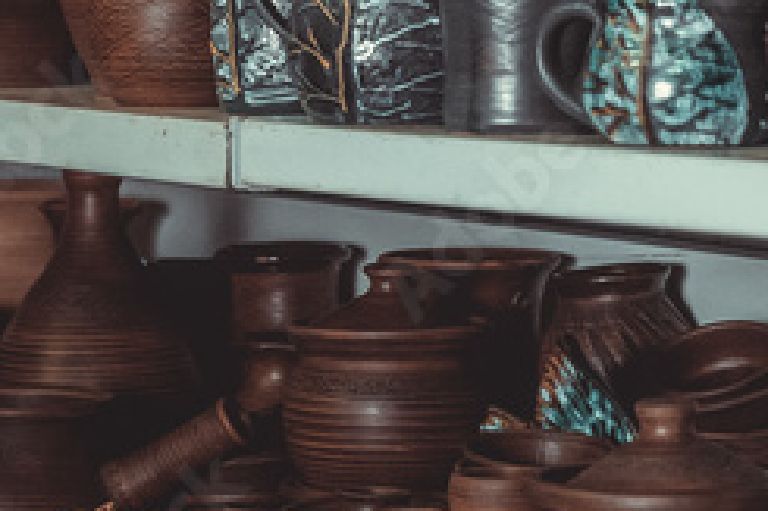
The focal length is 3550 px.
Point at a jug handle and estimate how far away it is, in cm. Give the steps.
Position in the image: (547, 54)
Edges: (562, 111), (568, 1)
Size in the image = √((568 - 562)² + (111 - 1)²) = 110 px
Actual size ≈ 5.8 cm
Depth = focal length · actual size / size in the image = 3550 · 5.8 / 110 = 187.2 cm
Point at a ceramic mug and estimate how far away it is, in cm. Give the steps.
Position in the image: (666, 51)
Edges: (540, 67), (763, 36)
Size in the image = √((763 - 540)² + (67 - 36)²) = 225 px
Actual size ≈ 11.5 cm
Depth = focal length · actual size / size in the image = 3550 · 11.5 / 225 = 181.4 cm
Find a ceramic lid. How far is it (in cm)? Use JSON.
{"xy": [672, 478], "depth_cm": 176.3}
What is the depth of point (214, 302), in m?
2.421
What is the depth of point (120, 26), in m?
2.132
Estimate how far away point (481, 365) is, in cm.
212.8
